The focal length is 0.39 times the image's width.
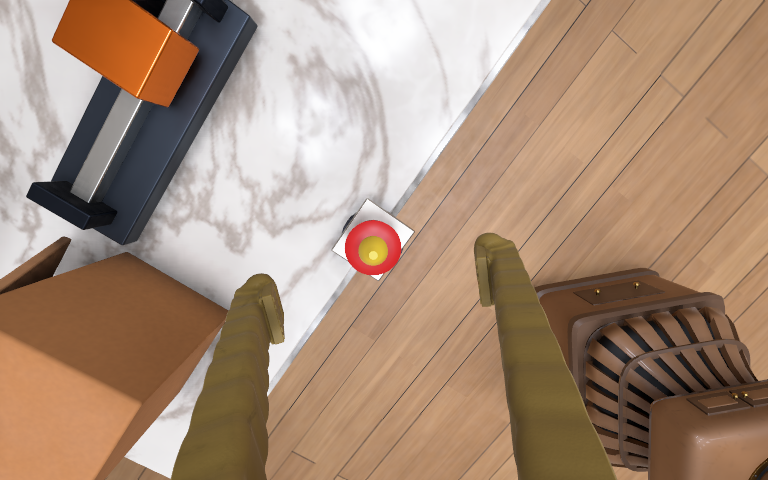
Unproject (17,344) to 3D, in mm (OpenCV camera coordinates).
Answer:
(-243, 69, 210)

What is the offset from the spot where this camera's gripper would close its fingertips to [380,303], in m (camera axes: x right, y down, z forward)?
(-0.010, 0.243, 1.119)

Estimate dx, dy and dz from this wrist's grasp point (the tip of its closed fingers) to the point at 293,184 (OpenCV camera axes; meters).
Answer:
(-0.092, -0.088, 0.108)

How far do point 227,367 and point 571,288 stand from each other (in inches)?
55.45

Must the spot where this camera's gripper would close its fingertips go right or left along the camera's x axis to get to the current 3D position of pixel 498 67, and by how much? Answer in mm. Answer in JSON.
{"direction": "right", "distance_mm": 138}

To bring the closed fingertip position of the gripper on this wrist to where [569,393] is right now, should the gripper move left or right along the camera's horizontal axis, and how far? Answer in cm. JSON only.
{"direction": "right", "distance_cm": 5.2}

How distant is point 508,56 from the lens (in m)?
0.37

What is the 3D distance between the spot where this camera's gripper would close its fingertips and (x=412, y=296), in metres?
1.15

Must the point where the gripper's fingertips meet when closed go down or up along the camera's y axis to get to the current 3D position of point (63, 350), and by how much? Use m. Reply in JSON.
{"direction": "down", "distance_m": 0.049}

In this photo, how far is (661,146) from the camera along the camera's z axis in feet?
4.10

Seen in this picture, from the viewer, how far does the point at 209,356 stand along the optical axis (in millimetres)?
380

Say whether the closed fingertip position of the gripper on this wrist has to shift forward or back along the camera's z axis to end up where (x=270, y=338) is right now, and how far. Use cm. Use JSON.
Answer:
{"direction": "back", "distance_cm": 4.0}

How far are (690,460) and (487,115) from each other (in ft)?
3.70

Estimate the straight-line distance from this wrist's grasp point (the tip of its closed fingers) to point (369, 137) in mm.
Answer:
169

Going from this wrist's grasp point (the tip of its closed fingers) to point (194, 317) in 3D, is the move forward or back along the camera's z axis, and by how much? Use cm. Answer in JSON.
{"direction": "forward", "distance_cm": 9.3}

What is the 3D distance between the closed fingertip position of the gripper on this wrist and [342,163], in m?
0.16

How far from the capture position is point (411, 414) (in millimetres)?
1480

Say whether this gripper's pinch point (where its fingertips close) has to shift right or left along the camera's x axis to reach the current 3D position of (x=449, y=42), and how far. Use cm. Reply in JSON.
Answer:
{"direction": "right", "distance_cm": 7.0}

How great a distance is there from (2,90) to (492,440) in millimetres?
1883

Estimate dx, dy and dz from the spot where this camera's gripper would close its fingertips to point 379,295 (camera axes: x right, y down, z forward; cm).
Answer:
(-1.4, 20.7, 111.1)
